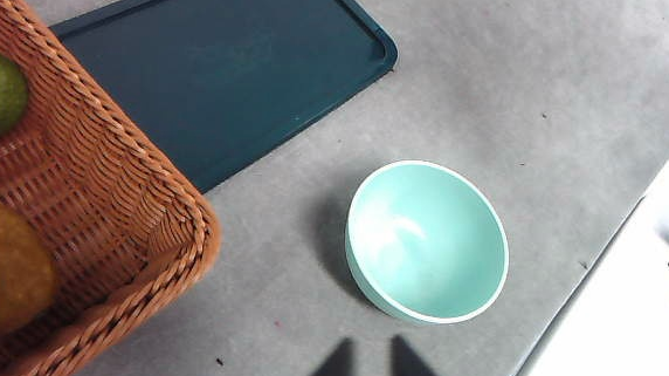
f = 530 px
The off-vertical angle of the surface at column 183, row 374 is 90°.
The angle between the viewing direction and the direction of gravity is 33°.
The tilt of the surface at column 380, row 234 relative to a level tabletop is 3°.
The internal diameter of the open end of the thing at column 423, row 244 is 11.5 cm.
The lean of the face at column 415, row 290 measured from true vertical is 69°.
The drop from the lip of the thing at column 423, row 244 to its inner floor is 4.6 cm.
